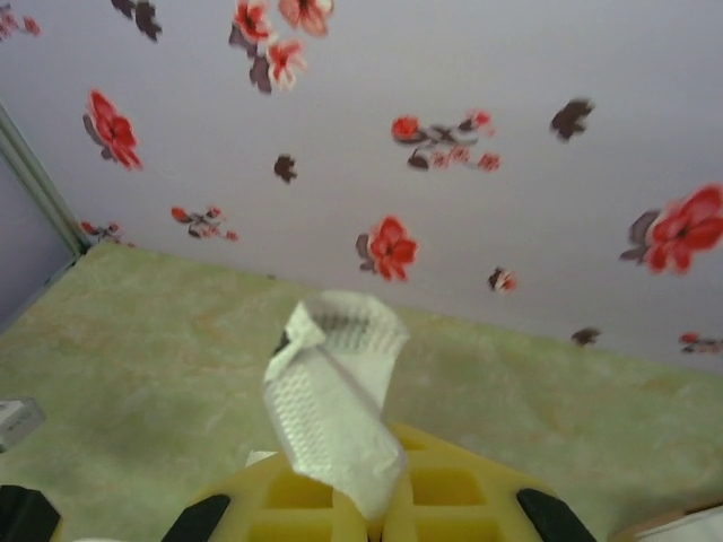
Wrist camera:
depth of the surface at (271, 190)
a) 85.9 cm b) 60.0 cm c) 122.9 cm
b
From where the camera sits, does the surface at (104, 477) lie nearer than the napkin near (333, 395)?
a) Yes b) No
b
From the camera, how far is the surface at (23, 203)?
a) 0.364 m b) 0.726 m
b
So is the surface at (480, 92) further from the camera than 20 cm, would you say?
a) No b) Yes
b
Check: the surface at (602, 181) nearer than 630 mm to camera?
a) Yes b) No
a
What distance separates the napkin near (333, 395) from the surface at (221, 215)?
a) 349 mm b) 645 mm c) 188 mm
b
